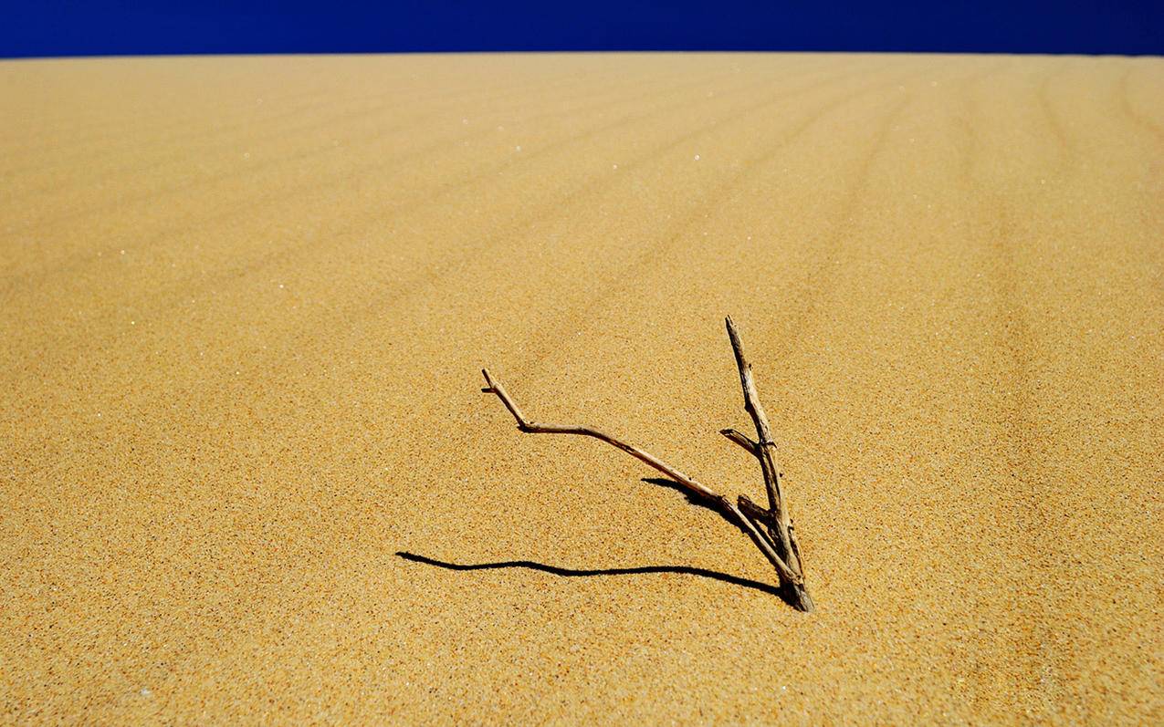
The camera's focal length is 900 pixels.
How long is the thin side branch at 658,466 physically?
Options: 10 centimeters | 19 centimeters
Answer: 19 centimeters
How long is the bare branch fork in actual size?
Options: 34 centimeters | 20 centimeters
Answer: 20 centimeters
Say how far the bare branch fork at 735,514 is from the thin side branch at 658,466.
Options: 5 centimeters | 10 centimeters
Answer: 5 centimeters
